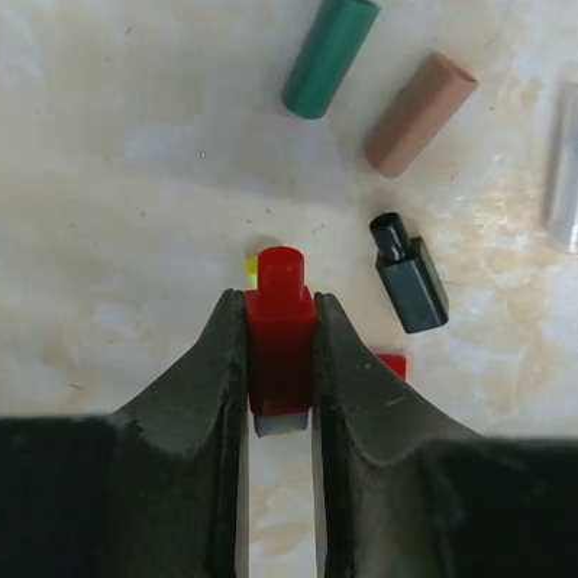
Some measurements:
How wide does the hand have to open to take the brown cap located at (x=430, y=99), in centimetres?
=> 1.3 centimetres
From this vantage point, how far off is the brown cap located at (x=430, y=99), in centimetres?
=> 14.6 centimetres
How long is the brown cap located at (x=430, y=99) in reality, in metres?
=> 0.031 metres
